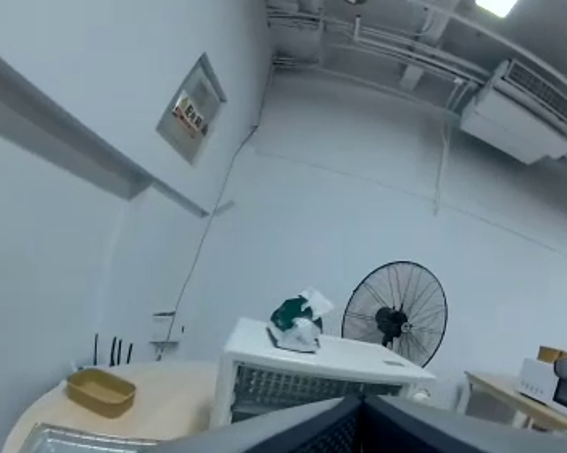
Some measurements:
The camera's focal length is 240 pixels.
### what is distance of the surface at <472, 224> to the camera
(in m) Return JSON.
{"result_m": 1.77}

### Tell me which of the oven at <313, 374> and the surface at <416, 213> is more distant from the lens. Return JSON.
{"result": "surface at <416, 213>"}

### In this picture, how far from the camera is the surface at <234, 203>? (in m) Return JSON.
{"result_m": 2.09}

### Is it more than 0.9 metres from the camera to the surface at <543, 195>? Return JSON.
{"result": true}

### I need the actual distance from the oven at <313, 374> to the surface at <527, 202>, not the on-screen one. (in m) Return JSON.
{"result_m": 2.84}

